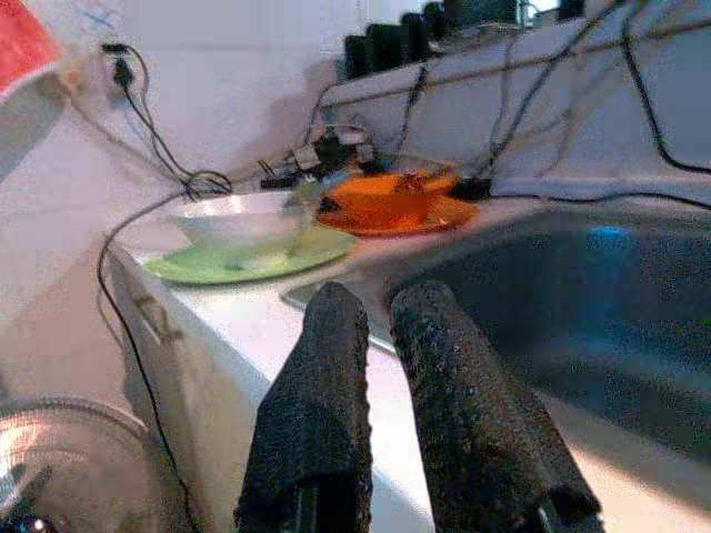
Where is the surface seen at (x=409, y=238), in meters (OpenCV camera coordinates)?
(0.064, -0.028, 0.535)

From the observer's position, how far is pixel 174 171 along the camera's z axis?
0.894m

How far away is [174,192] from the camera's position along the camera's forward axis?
0.902 meters

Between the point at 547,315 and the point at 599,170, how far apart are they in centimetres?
21.7

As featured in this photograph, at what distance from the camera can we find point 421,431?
0.076 m

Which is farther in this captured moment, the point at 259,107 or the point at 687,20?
the point at 259,107

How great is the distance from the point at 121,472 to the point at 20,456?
0.156 metres

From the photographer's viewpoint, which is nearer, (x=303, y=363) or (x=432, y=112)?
(x=303, y=363)

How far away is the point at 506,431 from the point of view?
6.0 centimetres

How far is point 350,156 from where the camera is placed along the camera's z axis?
0.876 m

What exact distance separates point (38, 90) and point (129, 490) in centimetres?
71.5

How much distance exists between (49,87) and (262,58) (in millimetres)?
402

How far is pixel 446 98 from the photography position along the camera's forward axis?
74.6cm

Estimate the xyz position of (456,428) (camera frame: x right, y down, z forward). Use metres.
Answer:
(0.014, 0.024, 0.064)

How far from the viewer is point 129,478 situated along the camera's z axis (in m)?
0.800

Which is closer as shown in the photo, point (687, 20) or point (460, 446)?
point (460, 446)

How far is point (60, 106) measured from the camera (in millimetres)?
781

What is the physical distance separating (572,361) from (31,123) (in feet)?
2.993

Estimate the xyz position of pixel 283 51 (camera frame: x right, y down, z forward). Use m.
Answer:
(-0.158, -0.460, 0.977)

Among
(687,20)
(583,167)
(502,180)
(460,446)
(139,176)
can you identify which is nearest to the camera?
(460,446)

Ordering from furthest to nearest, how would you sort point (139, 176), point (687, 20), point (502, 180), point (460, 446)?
point (139, 176) > point (502, 180) > point (687, 20) > point (460, 446)

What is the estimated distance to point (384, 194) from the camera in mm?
536

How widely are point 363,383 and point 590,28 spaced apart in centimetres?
59.4
